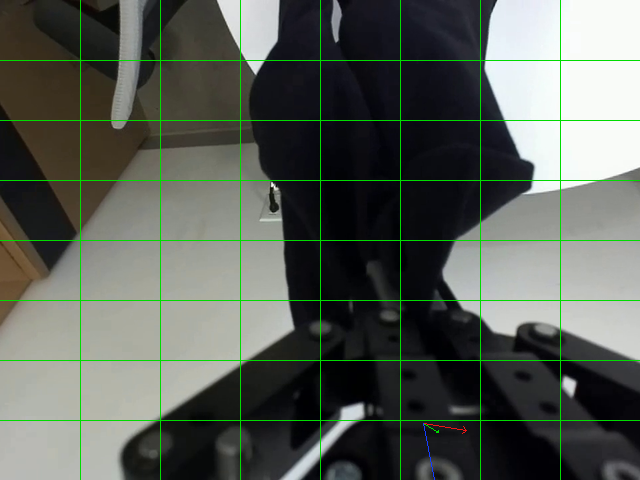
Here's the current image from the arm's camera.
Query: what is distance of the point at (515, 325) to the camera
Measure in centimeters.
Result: The camera is separated from the point at (515, 325) by 96.9 cm.
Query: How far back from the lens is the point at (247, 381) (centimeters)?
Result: From the viewpoint of this photo, the point at (247, 381) is 10.0 cm away.
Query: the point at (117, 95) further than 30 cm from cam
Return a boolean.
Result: True
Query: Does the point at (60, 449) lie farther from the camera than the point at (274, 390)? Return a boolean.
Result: True
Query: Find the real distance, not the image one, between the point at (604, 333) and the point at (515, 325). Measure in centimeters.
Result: Between the point at (604, 333) and the point at (515, 325), the distance is 15.3 cm.
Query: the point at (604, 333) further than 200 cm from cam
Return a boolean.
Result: False
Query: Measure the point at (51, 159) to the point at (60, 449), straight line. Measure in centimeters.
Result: The point at (51, 159) and the point at (60, 449) are 71.5 cm apart.
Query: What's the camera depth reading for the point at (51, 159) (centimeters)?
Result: The camera is separated from the point at (51, 159) by 123.4 cm.
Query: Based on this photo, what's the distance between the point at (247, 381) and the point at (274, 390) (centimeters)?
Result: The real-world distance between the point at (247, 381) and the point at (274, 390) is approximately 0.6 cm.
